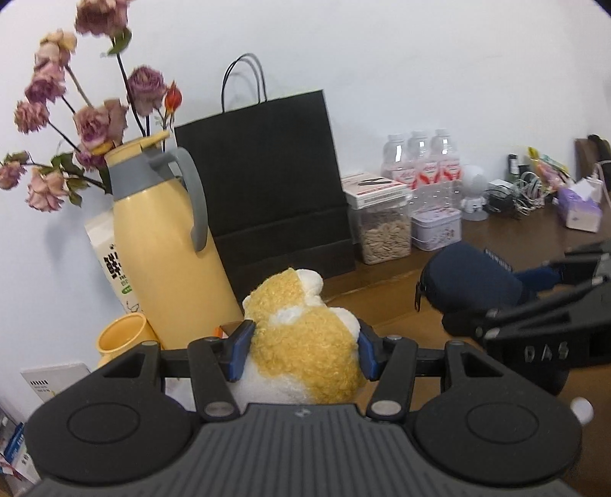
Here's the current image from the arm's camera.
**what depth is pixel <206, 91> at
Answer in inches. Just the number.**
18

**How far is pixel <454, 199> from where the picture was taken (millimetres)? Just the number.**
603

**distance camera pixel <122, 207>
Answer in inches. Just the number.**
12

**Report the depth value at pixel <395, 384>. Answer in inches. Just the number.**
3

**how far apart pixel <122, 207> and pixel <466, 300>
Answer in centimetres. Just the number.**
36

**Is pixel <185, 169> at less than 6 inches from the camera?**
no

